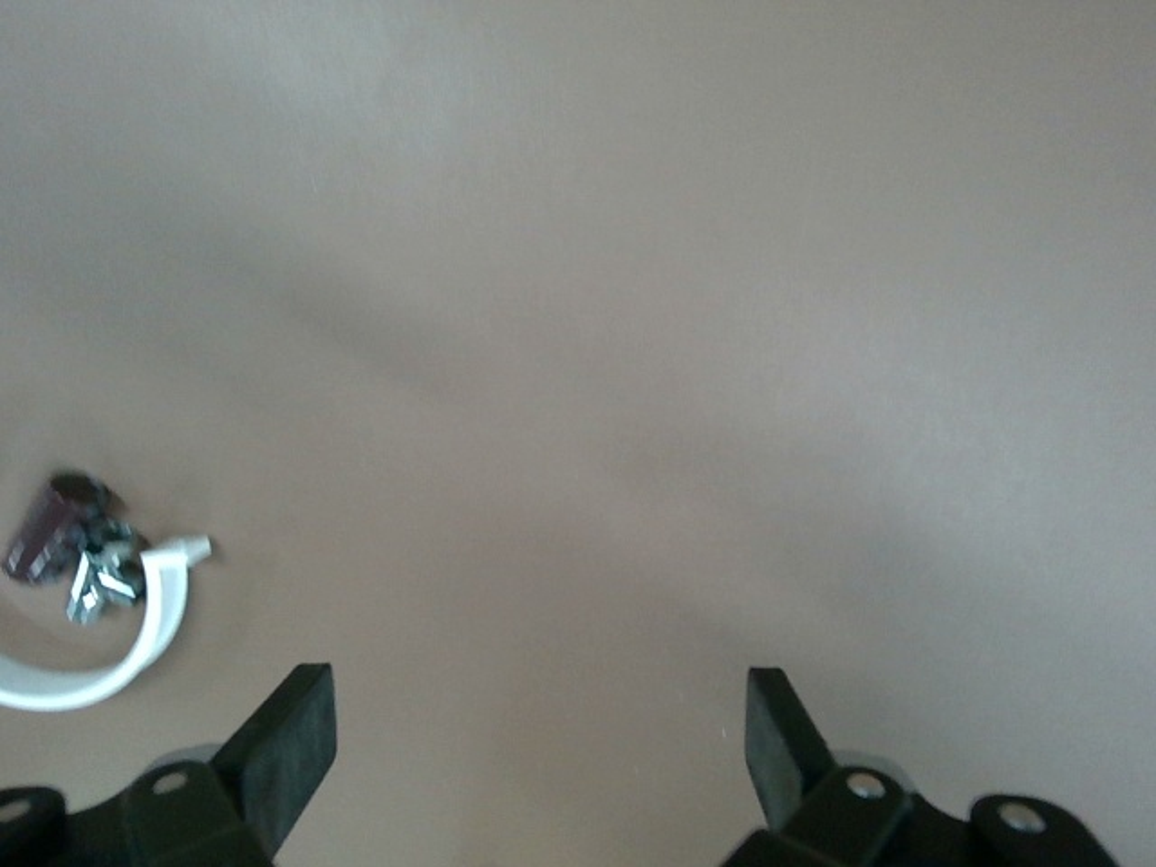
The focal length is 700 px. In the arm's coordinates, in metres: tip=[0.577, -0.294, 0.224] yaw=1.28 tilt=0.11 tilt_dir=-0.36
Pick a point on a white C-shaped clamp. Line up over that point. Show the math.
White C-shaped clamp: at (29, 687)
Spot straight below the gripper: (568, 472)
Offset right in the picture ≈ -0.321 m
Offset up in the picture ≈ -0.125 m
Picture right, in the arm's axes = (cos(yaw), sin(yaw)) = (cos(1.28), sin(1.28)) = (0.287, 0.958)
Picture up, in the arm's axes = (-sin(yaw), cos(yaw)) = (-0.958, 0.287)
Move = offset right · picture right + offset up · picture up = -0.321 · (0.287, 0.958) + (-0.125) · (-0.958, 0.287) = (0.028, -0.343) m
Goal = tip + move = (0.577, -0.294) + (0.028, -0.343) = (0.605, -0.637) m
Distance to move = √(0.028² + (-0.343)²) = 0.344 m
Lined up before the move (within 0.02 m)? 0.344 ≥ 0.02, so no
